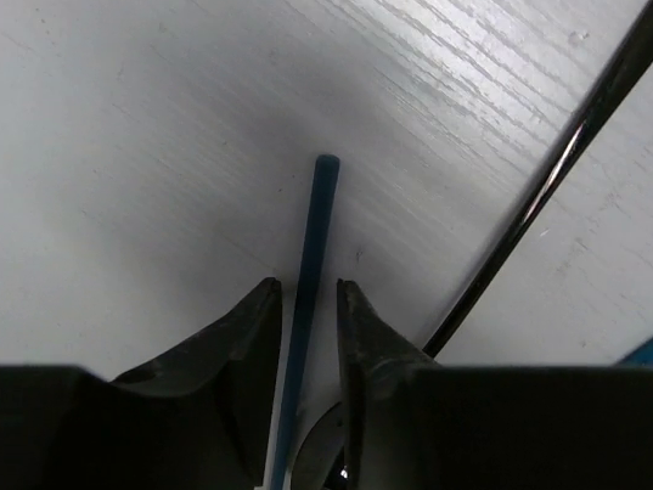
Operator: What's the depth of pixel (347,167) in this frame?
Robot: 136 mm.
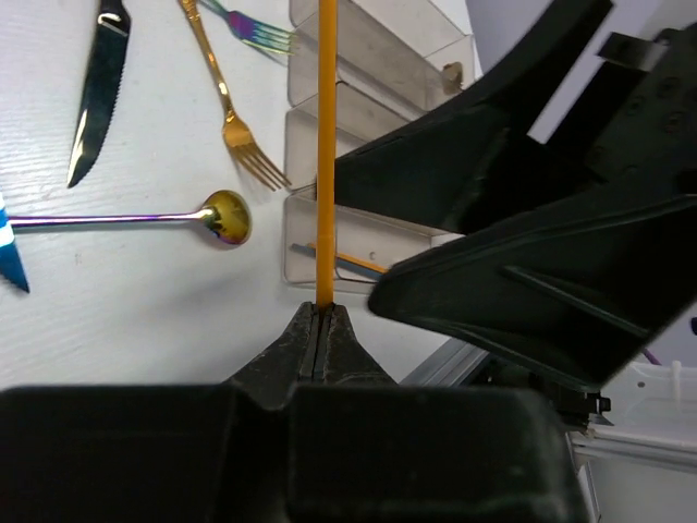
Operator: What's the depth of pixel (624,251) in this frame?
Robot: 117 mm.
